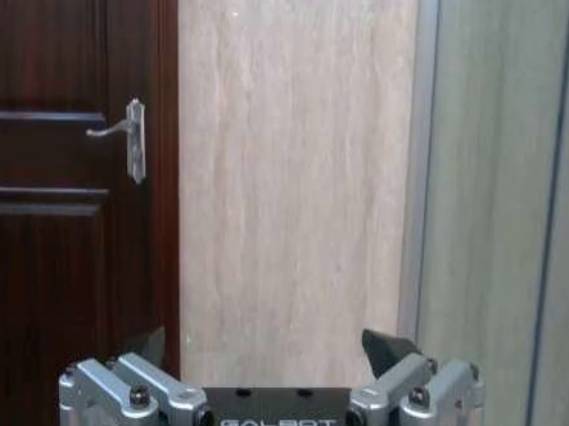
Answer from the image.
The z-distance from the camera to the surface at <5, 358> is 96.4 cm.
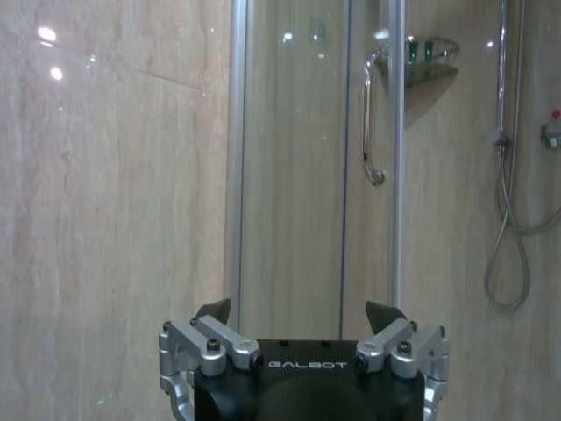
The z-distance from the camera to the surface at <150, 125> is 61.6 cm.
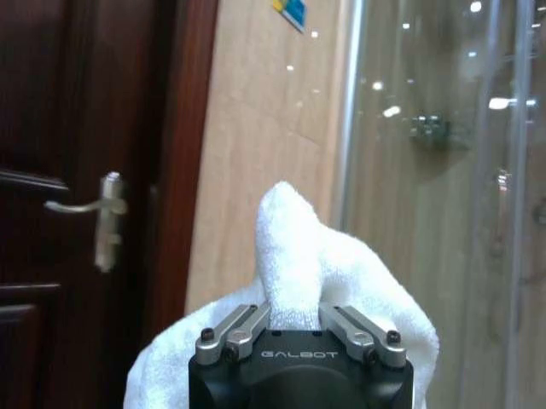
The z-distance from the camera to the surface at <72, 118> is 49.3 cm.
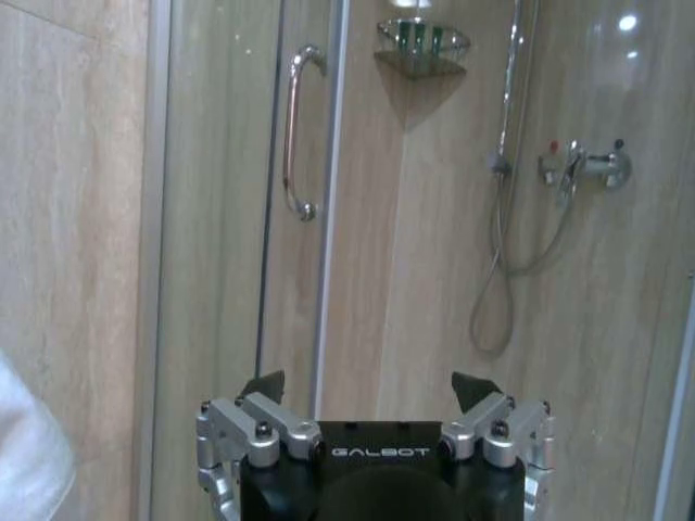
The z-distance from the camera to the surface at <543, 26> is 92.9 cm.
